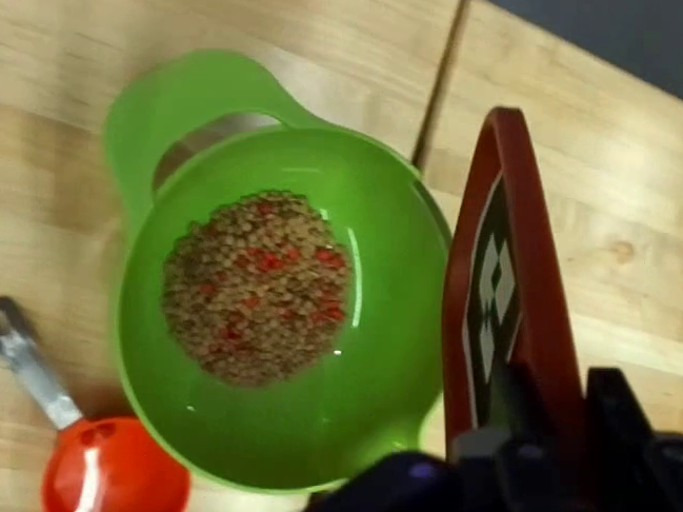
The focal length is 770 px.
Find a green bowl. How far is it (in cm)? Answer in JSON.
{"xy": [282, 438], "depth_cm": 44.5}
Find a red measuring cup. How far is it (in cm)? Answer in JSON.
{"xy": [114, 480], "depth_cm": 42.7}
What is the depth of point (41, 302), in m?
0.402
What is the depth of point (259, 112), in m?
0.354
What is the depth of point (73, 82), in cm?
39.0
